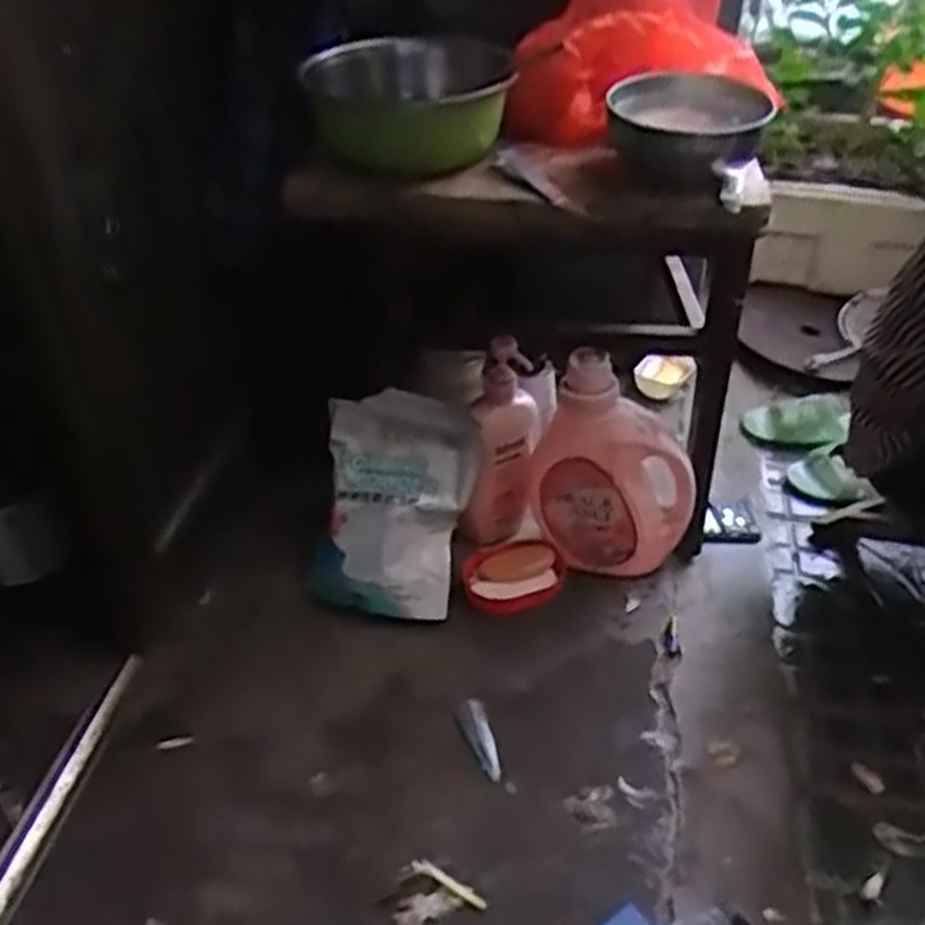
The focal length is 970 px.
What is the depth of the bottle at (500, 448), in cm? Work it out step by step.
Edge pixels: (508, 352), (487, 545)
Actual span ≈ 21.3 cm
Apparent span = √((508 - 487)² + (545 - 352)²) = 194 px
Depth = focal length · actual span / apparent span = 970 · 21.3 / 194 = 106.5 cm
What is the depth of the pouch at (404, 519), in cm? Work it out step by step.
Edge pixels: (408, 391), (382, 615)
Actual span ≈ 24.2 cm
Apparent span = √((408 - 382)² + (615 - 391)²) = 226 px
Depth = focal length · actual span / apparent span = 970 · 24.2 / 226 = 103.9 cm
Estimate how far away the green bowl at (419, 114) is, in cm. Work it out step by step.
Edge pixels: (298, 81), (514, 73)
Actual span ≈ 19.5 cm
Apparent span = √((514 - 298)² + (81 - 73)²) = 216 px
Depth = focal length · actual span / apparent span = 970 · 19.5 / 216 = 87.6 cm
